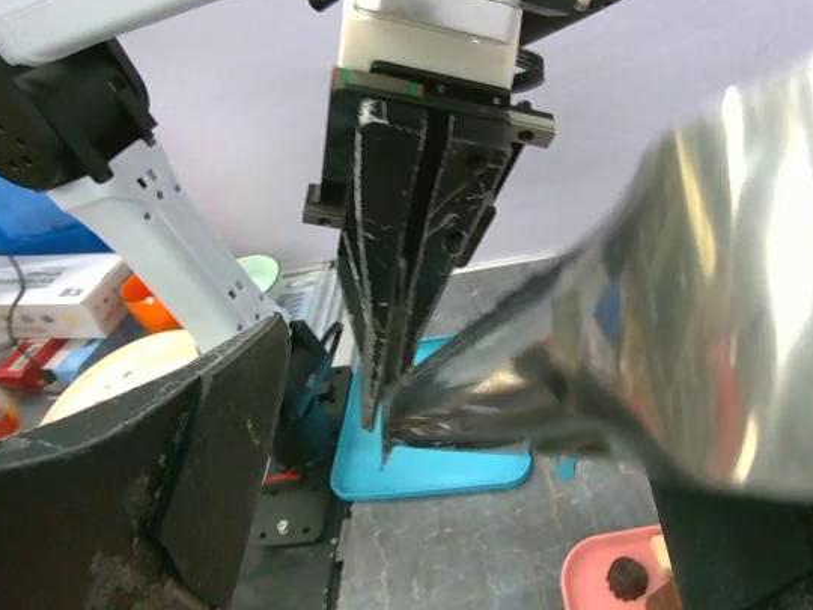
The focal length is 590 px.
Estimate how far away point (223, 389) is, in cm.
10.9
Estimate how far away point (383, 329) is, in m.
0.22
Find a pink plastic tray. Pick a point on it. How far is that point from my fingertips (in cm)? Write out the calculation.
Where the fingertips would meet: at (454, 332), depth ≈ 14.9 cm
Pink plastic tray: at (590, 558), depth ≈ 44.6 cm
Forward = object depth - fingertip depth = 44.6 - 14.9 = 29.7 cm
Right of the fingertips ≈ 10.0 cm
Down from the fingertips ≈ 21.4 cm
Total distance = √(forward² + right² + down²) = √(29.7² + 10.0² + 21.4²) = 37.9 cm
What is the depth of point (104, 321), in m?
0.74
